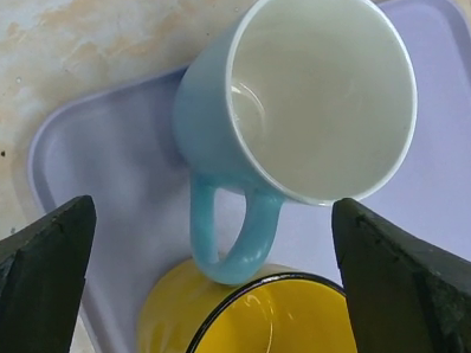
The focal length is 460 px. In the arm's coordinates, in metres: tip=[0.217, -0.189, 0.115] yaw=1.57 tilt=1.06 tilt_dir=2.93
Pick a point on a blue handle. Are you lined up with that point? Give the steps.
Blue handle: at (247, 254)
Spot straight below the gripper: (151, 215)
Offset right in the picture ≈ 0.016 m
Offset up in the picture ≈ -0.014 m
Picture right, in the arm's axes = (cos(yaw), sin(yaw)) = (cos(1.57), sin(1.57)) = (0.001, 1.000)
Picture up, in the arm's axes = (-sin(yaw), cos(yaw)) = (-1.000, 0.001)
Move = offset right × picture right + offset up × picture up = 0.016 × (0.001, 1.000) + (-0.014) × (-1.000, 0.001) = (0.014, 0.016) m
New position = tip + move = (0.217, -0.189) + (0.014, 0.016) = (0.231, -0.173) m
Length of the move = √(0.014² + 0.016²) = 0.021 m
Lined up (within 0.02 m)? 0.021 ≥ 0.02, so no
